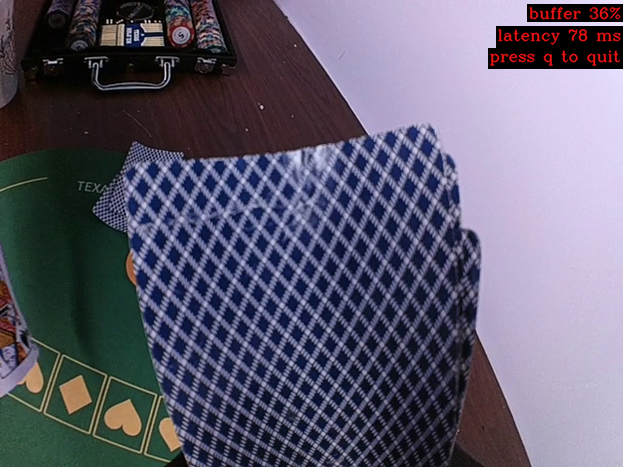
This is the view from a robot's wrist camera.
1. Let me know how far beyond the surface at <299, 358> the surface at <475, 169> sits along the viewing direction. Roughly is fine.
359 millimeters.
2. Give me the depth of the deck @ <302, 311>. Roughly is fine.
58 millimeters.
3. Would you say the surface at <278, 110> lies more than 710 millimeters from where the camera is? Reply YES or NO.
NO.
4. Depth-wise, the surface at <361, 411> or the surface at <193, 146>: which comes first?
The surface at <361, 411>.
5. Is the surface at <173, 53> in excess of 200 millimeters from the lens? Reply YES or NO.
YES.
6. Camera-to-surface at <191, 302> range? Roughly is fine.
52 millimeters.
